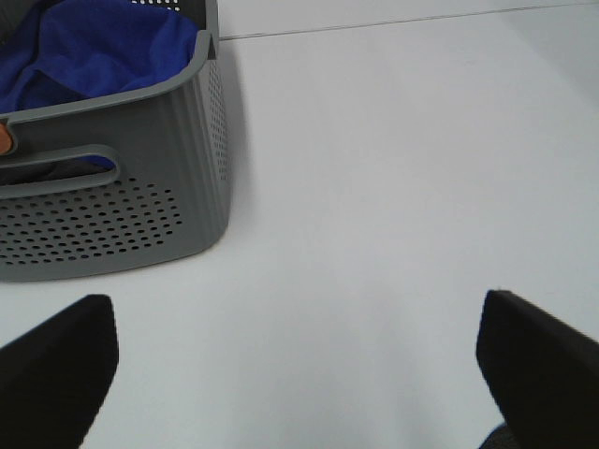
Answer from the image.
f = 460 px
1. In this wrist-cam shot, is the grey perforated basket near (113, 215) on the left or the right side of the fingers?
The grey perforated basket near (113, 215) lies to the gripper's left.
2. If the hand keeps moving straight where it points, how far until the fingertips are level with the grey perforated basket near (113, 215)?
The remaining forward travel before the fingers are even with the grey perforated basket near (113, 215) is 23.5 cm.
